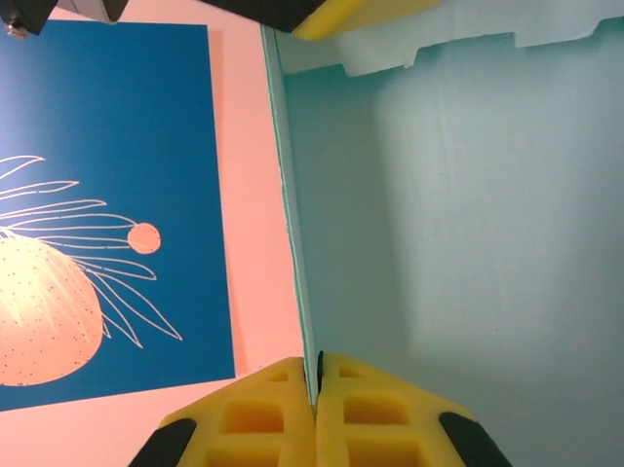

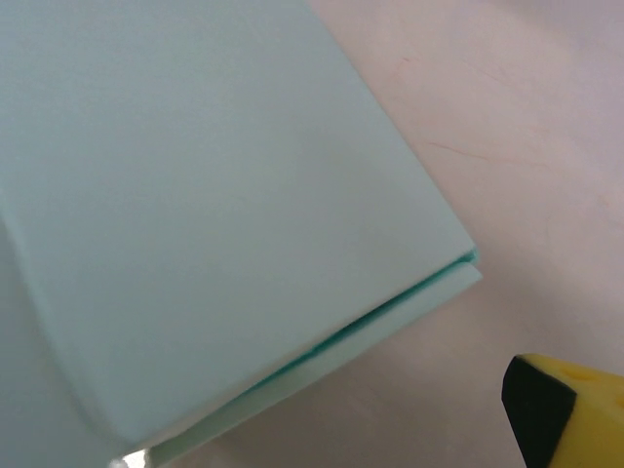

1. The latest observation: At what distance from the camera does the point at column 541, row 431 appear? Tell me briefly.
Maybe 8.0 centimetres.
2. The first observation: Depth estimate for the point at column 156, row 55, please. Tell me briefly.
Somewhere near 40.4 centimetres.
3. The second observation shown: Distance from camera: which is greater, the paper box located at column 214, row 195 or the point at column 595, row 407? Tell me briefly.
The paper box located at column 214, row 195.
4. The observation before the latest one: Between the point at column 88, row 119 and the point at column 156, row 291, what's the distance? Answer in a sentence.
It's about 20.2 centimetres.
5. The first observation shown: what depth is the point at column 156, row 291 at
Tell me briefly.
Depth: 45.1 centimetres.
